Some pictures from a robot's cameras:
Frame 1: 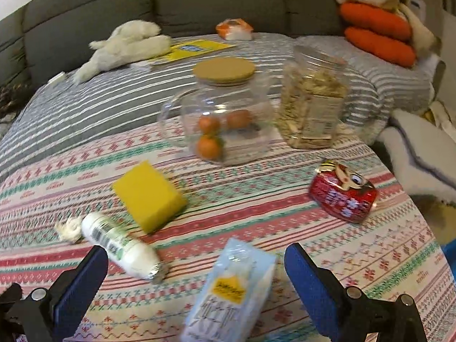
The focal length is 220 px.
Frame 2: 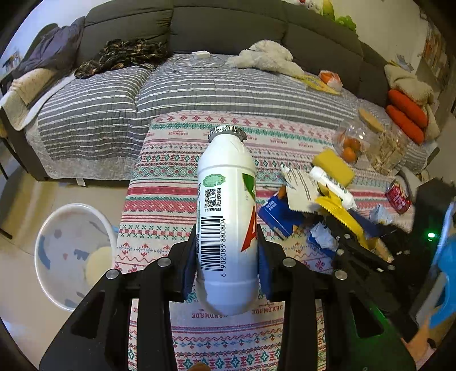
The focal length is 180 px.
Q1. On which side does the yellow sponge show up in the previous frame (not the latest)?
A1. Left

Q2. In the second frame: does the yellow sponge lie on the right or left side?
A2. Right

